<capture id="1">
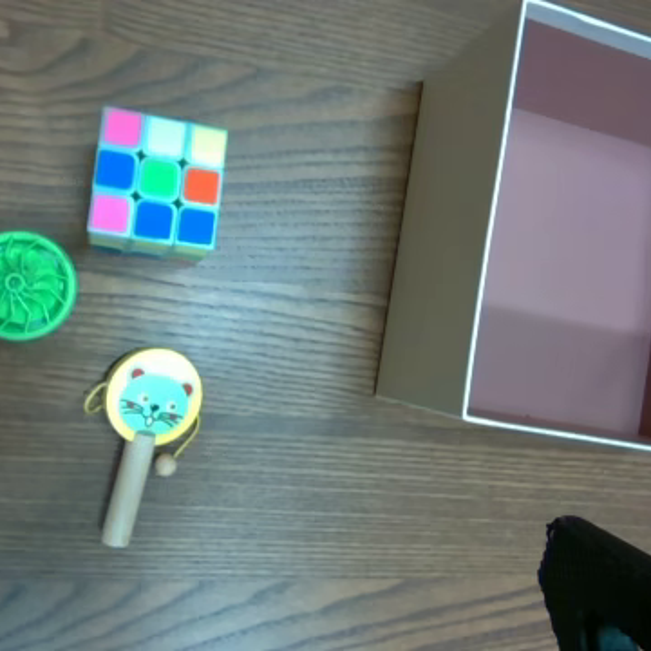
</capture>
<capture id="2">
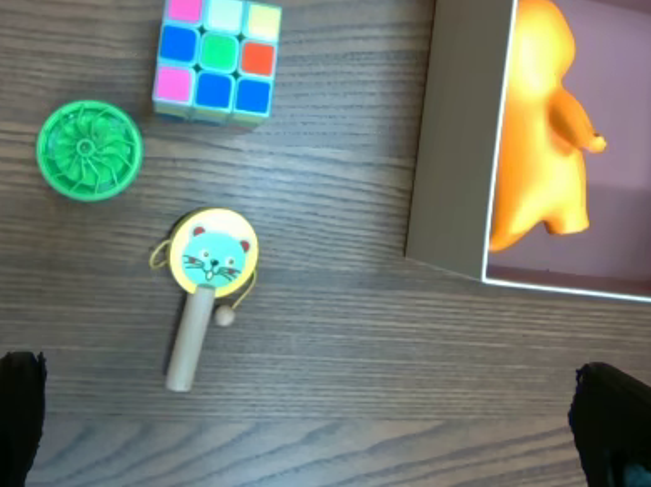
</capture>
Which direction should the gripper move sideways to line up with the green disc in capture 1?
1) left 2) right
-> 1)
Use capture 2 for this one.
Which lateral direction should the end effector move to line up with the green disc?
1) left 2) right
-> 1)
